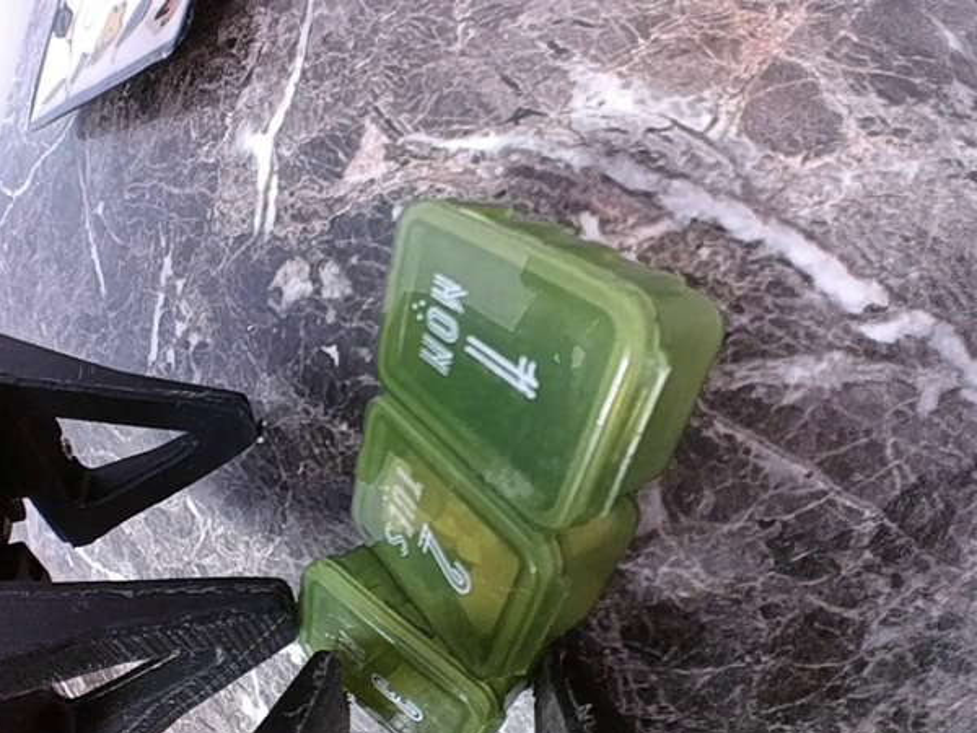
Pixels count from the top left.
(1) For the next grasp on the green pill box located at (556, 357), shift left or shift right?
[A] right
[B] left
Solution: A
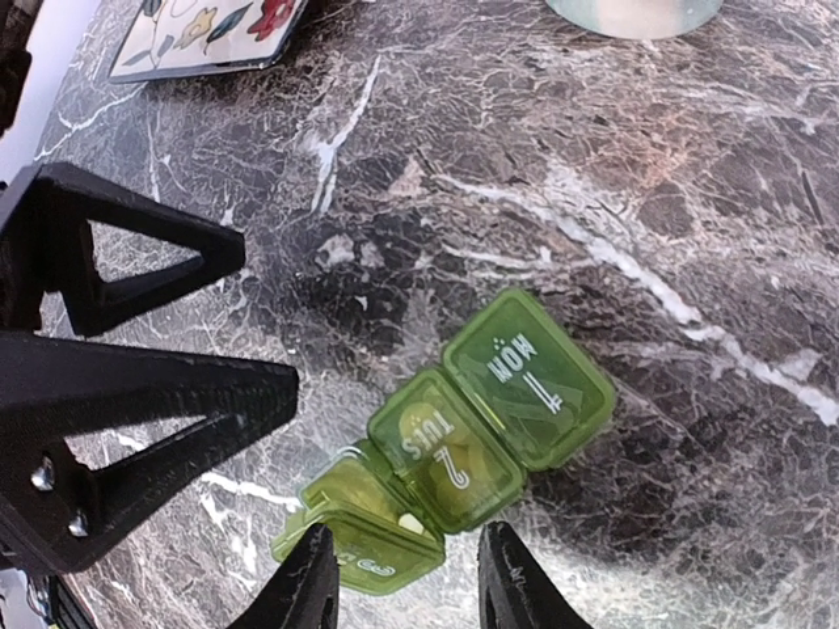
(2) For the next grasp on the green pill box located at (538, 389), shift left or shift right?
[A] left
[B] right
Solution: B
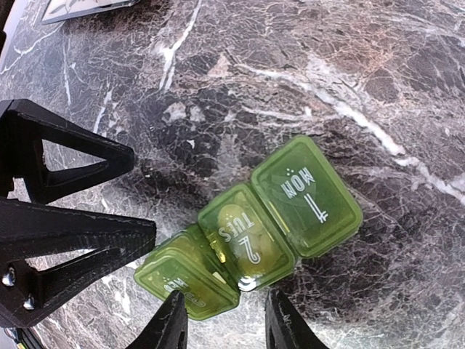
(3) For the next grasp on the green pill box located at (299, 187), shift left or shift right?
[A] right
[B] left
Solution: A
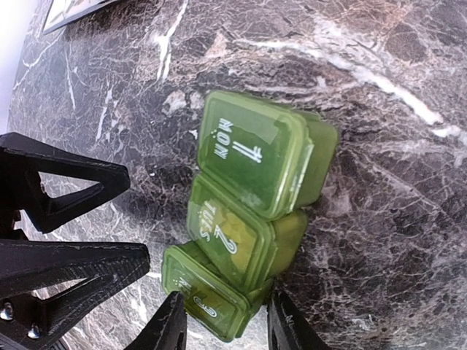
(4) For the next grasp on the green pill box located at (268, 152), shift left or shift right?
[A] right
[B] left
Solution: A
